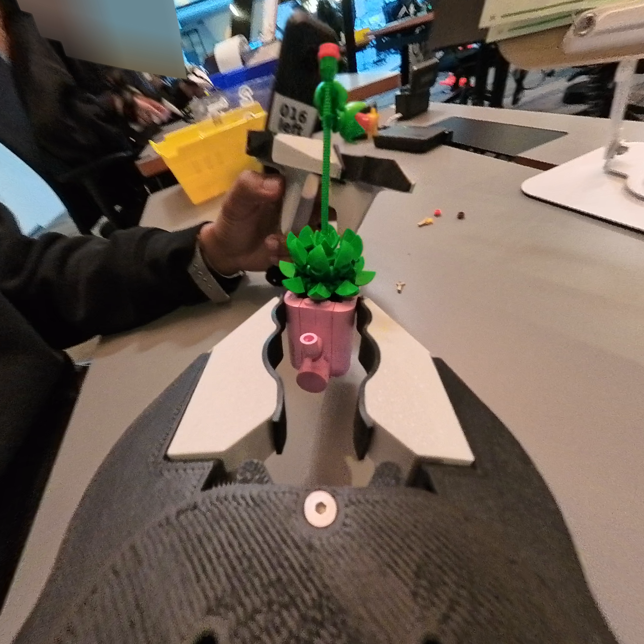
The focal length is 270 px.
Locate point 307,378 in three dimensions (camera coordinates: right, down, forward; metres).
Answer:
(-0.007, 0.026, 0.125)

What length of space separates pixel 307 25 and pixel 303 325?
0.231 meters

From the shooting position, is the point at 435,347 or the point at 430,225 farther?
the point at 430,225

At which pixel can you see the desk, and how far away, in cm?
(505,296), 22.2 cm

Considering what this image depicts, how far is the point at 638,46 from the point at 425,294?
0.206 m

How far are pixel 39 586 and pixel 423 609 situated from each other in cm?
24.1

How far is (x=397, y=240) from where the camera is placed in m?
0.312

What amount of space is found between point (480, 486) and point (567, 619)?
20 millimetres

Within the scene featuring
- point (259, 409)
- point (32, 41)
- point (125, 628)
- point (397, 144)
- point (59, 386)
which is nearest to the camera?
point (125, 628)

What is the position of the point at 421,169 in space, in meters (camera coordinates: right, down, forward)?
(0.158, -0.242, 0.429)

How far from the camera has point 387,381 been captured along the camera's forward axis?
8.2 centimetres

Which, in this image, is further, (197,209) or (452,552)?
(197,209)

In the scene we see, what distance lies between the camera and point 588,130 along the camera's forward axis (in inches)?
15.26

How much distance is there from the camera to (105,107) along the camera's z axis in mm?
871

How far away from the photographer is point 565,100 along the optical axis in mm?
2222

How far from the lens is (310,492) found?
2.07 inches

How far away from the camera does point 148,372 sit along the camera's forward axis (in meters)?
0.259

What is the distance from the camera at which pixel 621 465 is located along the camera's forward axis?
134mm
